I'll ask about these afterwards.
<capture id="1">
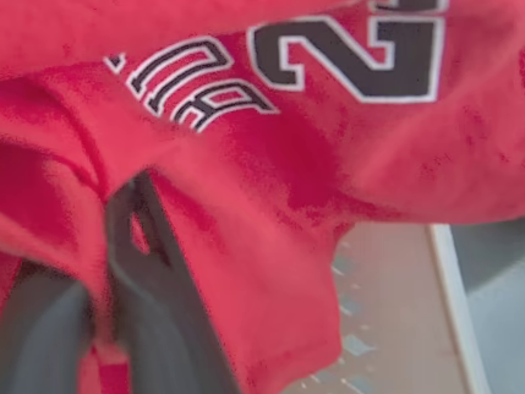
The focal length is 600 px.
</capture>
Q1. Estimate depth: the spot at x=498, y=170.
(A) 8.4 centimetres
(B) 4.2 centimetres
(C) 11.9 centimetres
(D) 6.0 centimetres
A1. C

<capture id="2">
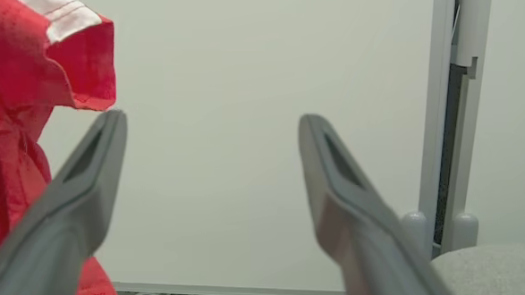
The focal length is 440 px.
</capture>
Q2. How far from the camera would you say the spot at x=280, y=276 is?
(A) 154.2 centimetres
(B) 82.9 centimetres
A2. B

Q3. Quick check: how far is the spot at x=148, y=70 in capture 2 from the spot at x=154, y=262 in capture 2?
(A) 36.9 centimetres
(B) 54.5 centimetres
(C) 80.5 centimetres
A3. A

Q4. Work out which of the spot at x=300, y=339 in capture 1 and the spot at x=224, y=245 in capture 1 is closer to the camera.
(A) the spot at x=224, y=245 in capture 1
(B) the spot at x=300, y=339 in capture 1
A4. A

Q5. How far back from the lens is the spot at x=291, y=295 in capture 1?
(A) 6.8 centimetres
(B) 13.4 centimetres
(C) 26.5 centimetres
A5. B

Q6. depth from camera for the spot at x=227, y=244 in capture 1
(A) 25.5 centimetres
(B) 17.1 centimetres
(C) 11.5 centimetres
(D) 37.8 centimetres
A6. C

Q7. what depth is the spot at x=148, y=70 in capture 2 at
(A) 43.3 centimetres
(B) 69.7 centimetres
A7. B

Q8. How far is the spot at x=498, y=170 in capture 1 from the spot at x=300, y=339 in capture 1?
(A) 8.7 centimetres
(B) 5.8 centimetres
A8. B

